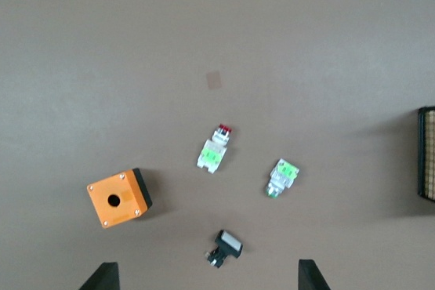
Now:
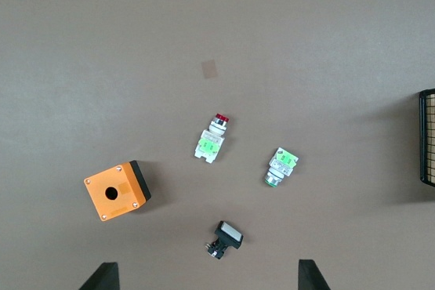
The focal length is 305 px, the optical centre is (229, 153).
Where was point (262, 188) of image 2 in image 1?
[263, 199]
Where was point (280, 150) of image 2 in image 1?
[281, 161]
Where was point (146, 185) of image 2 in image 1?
[148, 193]
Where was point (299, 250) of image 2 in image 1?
[297, 260]
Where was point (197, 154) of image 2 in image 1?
[199, 164]
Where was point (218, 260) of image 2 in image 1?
[217, 269]
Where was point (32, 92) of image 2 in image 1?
[37, 97]
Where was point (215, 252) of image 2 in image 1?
[214, 261]
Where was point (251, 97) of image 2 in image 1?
[254, 109]
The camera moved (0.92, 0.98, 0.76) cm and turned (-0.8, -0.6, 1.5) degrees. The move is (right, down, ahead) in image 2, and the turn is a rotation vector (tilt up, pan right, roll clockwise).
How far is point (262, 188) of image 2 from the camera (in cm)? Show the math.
Match in image 1: (263, 199)
Lens distortion: small
Without the rotation = (263, 199) rotated by (0.8, 0.6, -1.5) degrees = (267, 194)
Disparity in y = 194 - 188 = 6 px, too small to triangulate
Depth by eye ≈ 54.0 cm
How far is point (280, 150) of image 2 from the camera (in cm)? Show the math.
Match in image 1: (281, 161)
Lens distortion: small
Without the rotation = (281, 161) rotated by (0.8, 0.6, -1.5) degrees = (284, 155)
Disparity in y = 155 - 150 = 5 px, too small to triangulate
Depth by eye ≈ 51.1 cm
